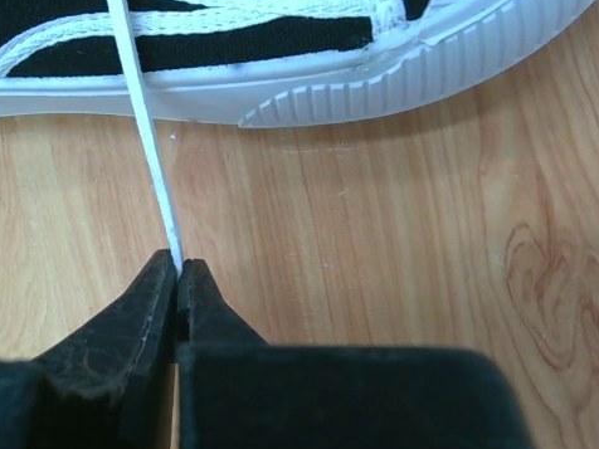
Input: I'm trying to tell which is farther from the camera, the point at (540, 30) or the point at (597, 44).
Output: The more distant is the point at (597, 44).
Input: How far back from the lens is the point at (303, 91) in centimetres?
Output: Roughly 13.5 centimeters.
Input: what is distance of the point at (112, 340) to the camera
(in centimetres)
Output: It's 8.5 centimeters away.
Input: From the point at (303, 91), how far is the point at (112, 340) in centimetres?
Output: Looks like 7.9 centimeters.
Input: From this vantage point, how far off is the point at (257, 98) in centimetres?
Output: Roughly 13.7 centimeters.
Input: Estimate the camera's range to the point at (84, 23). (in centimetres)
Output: Its depth is about 12.3 centimeters.
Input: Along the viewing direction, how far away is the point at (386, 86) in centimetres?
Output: I'd estimate 13.9 centimeters.
